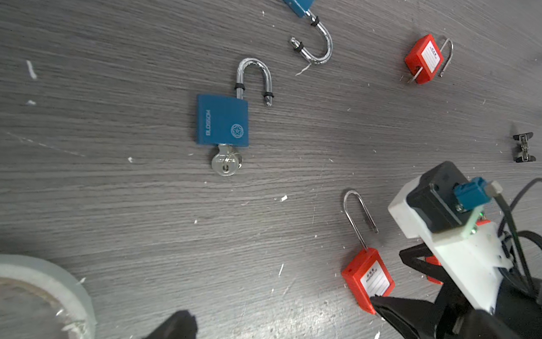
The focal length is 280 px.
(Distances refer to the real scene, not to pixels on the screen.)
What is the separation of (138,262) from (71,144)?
0.080m

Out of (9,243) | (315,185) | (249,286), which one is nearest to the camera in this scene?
(9,243)

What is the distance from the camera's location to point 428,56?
0.316 meters

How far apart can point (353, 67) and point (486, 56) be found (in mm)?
310

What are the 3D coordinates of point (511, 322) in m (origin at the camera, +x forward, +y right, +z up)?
(0.149, 0.149, -0.090)

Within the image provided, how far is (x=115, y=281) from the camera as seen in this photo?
0.203m

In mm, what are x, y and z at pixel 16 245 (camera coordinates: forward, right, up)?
(188, -137, -39)

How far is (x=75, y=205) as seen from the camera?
0.198m

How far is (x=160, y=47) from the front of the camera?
8.74 inches

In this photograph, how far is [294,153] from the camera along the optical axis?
0.259 meters

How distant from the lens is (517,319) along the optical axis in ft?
0.480

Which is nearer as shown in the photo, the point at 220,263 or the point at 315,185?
the point at 220,263

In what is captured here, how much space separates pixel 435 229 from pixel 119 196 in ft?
0.674

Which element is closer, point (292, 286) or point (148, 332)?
point (148, 332)

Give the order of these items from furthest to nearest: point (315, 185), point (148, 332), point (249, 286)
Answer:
point (315, 185), point (249, 286), point (148, 332)

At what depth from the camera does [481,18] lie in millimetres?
414

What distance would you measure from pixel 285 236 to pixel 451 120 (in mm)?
295

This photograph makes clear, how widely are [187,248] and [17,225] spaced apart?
0.089m

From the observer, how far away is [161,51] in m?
0.222

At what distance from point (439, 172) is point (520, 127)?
478 mm

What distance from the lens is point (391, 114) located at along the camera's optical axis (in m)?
0.312

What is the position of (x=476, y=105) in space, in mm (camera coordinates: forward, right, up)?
(391, 327, 97)

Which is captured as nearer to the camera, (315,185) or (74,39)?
(74,39)
